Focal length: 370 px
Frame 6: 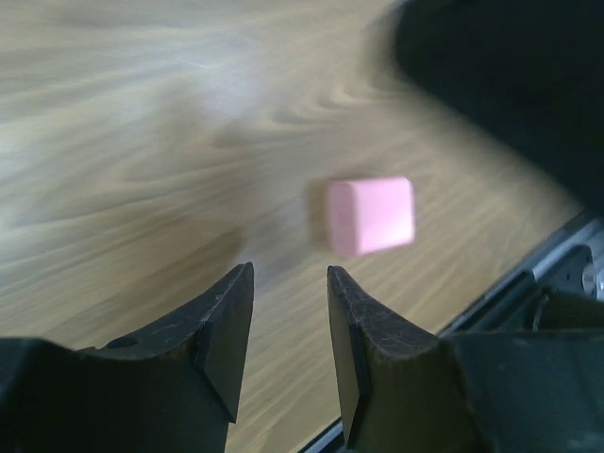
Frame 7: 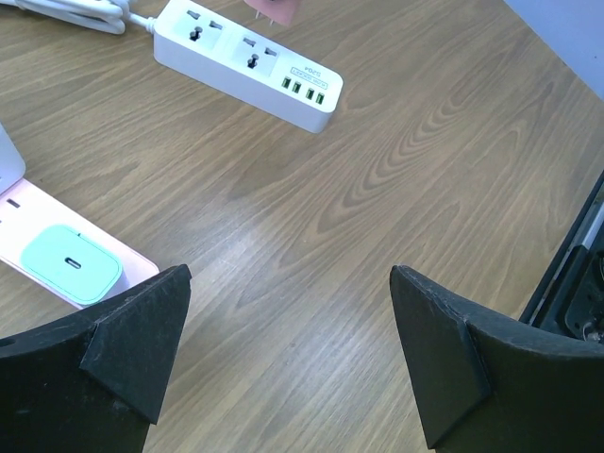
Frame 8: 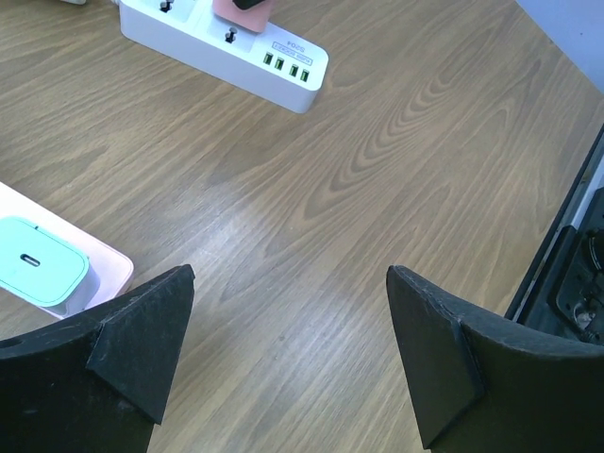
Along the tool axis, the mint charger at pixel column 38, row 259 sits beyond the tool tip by 7 mm.
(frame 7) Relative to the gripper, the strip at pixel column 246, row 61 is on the left.
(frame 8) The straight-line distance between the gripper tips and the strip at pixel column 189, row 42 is 215 mm.
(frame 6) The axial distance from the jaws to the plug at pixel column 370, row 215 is 48 mm.
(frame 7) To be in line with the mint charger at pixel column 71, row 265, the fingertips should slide 105 mm to the left.
